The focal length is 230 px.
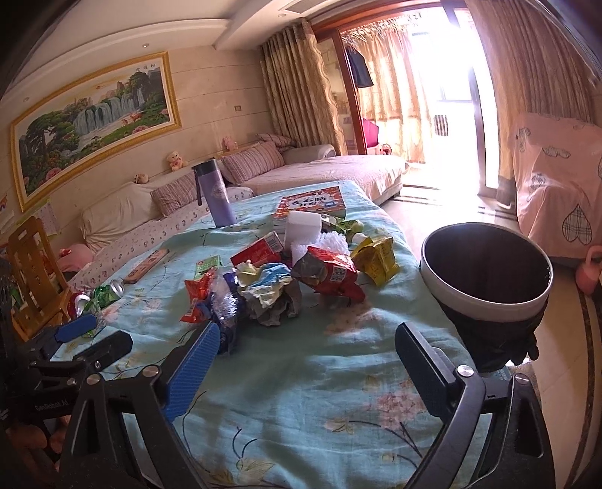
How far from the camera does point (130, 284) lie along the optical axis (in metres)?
0.464

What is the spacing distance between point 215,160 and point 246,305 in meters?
0.456

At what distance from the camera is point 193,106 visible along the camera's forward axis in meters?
2.016

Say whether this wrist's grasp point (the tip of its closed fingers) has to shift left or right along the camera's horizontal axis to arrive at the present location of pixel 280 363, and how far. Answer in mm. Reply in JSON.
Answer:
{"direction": "left", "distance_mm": 26}

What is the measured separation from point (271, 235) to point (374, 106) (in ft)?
12.577

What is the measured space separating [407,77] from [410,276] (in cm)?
374.7

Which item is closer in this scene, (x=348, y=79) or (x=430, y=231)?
(x=430, y=231)

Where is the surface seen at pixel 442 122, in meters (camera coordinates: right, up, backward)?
(1.974, 1.955, -2.492)

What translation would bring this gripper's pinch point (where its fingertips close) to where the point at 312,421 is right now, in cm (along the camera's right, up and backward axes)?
(0.4, -9.6, -2.5)

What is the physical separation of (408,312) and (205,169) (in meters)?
0.562

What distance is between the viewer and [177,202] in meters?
1.863

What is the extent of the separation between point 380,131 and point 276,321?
392.2cm

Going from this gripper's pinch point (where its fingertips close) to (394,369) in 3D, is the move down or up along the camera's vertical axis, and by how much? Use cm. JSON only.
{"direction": "down", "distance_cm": 6.0}

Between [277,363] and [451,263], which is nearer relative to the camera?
[277,363]

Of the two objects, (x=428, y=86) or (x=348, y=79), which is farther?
(x=428, y=86)

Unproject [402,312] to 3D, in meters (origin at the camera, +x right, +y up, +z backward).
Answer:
(0.103, -0.058, -0.227)

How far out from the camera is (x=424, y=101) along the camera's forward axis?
2.472 m

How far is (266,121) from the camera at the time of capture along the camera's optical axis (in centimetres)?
275.9

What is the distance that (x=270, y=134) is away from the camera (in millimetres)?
2617

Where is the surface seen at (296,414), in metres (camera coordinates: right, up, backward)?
(-0.008, -0.131, -0.162)

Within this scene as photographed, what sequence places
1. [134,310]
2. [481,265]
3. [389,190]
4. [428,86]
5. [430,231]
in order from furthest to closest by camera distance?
[428,86] → [389,190] → [430,231] → [134,310] → [481,265]

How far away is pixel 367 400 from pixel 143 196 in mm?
2381

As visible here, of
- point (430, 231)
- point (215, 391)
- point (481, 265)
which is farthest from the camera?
point (430, 231)

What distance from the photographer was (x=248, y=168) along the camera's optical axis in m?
2.195

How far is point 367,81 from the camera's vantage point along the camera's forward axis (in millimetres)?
2591

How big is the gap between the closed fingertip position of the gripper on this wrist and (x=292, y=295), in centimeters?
13.6

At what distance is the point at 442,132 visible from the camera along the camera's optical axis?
2576mm
